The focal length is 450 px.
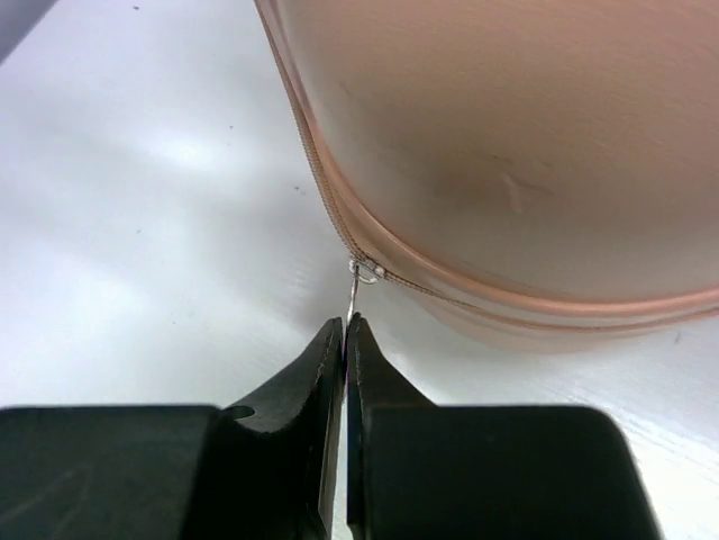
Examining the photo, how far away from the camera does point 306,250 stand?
278 mm

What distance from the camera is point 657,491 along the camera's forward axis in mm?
196

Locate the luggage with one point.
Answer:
(506, 146)

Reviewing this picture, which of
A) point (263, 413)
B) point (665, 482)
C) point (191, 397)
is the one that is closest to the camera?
point (263, 413)

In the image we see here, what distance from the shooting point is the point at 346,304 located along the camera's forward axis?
258 mm

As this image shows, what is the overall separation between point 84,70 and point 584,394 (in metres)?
0.461

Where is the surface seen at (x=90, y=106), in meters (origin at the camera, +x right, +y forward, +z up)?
(-0.227, 0.370, 0.140)

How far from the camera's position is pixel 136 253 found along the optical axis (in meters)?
0.304

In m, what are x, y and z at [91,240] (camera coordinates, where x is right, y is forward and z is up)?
(-0.193, 0.317, 0.024)

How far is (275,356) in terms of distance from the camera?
10.09 inches

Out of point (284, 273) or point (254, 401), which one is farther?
point (284, 273)

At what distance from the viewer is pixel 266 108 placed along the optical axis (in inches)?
12.92

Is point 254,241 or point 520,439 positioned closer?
point 520,439

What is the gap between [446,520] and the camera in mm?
29

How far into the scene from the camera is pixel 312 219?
284 mm

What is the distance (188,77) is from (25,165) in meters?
0.152

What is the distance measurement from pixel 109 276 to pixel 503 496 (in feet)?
1.074

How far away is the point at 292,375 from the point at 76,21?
48.5 cm
